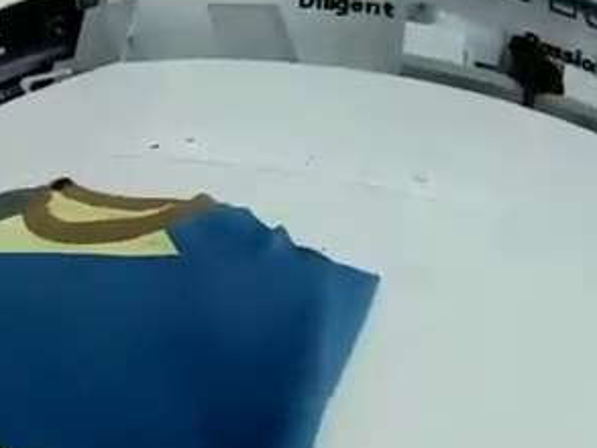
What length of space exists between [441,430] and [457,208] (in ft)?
0.649

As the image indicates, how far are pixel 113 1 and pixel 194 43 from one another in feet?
1.789

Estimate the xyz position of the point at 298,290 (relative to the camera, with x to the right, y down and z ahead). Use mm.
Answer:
(0, 30, 194)

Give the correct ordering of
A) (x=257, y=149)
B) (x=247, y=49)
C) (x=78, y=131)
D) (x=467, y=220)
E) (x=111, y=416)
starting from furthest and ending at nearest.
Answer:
(x=247, y=49)
(x=78, y=131)
(x=257, y=149)
(x=467, y=220)
(x=111, y=416)

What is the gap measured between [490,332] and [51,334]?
202mm

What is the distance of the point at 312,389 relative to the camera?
0.146 metres

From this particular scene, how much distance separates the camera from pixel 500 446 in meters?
0.132

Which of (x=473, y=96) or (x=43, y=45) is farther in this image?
(x=43, y=45)

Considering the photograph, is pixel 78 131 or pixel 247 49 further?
pixel 247 49

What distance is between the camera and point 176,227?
0.797 feet

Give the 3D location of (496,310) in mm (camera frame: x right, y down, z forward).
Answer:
(104, 40, 204)

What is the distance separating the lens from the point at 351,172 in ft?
1.129

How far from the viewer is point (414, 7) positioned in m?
1.860

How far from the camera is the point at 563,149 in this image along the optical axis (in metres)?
0.550

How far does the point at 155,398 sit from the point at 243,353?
0.126 ft

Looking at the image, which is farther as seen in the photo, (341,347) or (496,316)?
(496,316)

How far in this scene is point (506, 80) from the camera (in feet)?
5.548

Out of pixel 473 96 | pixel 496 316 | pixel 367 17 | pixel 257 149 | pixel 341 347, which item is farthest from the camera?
pixel 367 17

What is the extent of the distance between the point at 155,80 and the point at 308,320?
657 mm

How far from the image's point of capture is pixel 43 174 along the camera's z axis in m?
0.334

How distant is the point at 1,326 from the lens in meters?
0.160

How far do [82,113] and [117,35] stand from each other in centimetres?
151.5

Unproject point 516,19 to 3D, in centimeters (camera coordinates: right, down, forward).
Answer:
(123.7, -122.3, 202.2)
